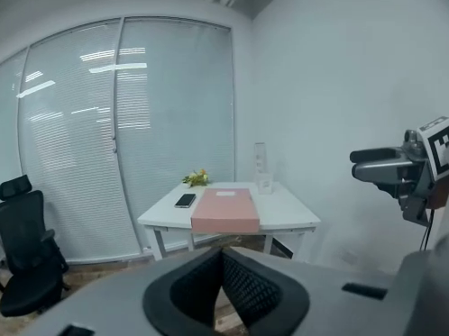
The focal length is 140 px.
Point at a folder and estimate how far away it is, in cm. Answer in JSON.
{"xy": [224, 208], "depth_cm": 52.6}
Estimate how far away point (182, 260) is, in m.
0.082
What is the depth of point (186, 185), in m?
0.943
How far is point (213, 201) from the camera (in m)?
0.592
